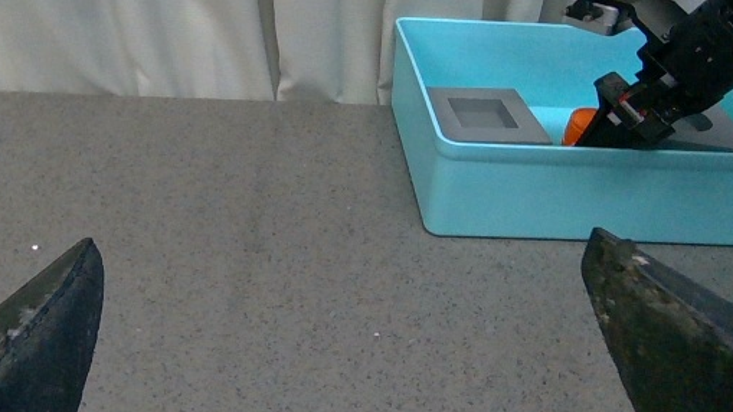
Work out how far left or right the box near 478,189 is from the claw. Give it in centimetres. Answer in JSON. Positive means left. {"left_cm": -14.6}
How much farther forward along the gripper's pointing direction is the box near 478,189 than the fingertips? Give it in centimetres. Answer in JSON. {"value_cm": 29.6}
